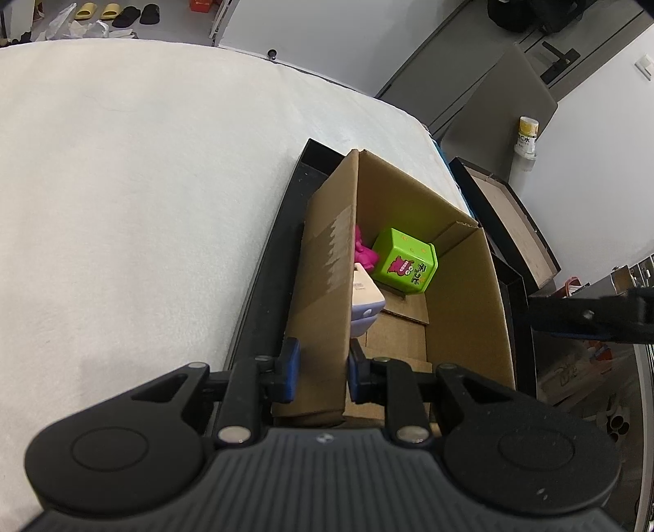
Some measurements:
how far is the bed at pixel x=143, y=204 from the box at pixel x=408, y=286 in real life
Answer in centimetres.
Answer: Just about 25 centimetres.
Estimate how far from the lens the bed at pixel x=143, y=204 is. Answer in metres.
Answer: I'd estimate 0.22 metres.
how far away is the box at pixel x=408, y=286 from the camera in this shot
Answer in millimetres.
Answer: About 285 millimetres from the camera.
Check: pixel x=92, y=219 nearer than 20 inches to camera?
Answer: Yes.
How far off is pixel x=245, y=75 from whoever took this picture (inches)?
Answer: 15 inches, roughly.
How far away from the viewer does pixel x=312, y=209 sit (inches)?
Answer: Roughly 10 inches from the viewpoint.
